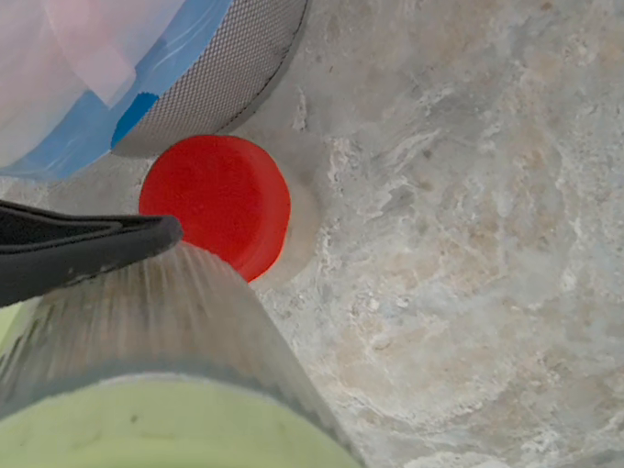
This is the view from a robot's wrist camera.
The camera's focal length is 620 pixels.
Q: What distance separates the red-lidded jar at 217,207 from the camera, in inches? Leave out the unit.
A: 11.3
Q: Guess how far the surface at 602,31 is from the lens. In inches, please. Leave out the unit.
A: 15.4
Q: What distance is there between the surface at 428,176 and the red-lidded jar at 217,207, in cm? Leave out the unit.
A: 15.9
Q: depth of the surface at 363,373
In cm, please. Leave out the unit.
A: 39.9
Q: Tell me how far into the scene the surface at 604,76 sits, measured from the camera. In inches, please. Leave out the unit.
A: 15.3
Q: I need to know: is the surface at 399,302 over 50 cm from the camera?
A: nope
